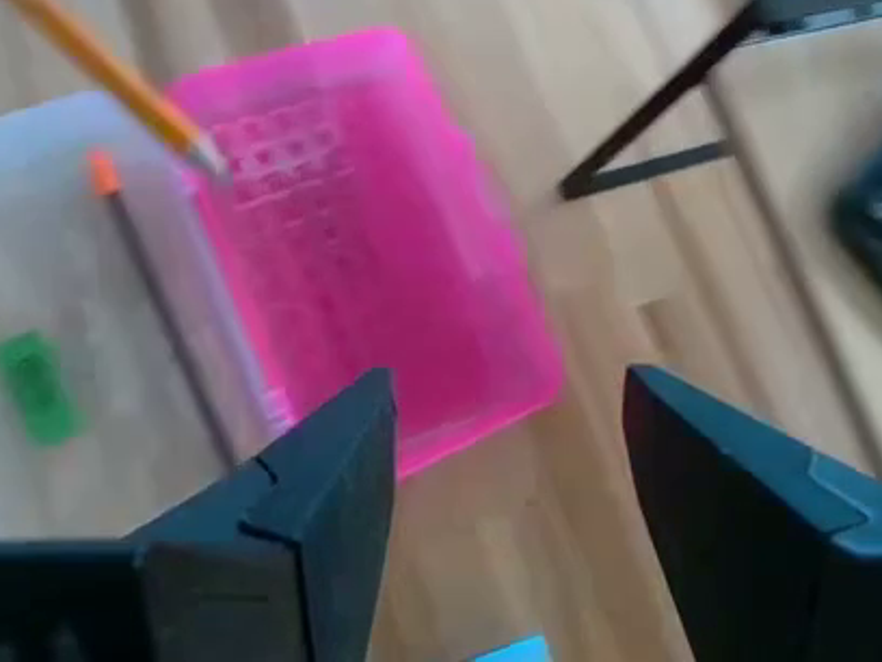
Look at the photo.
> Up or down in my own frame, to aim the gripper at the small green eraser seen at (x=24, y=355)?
Move the gripper down.
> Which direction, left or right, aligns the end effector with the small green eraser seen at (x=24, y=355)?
Left!
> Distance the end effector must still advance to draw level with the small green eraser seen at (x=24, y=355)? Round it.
Around 18 centimetres to go.
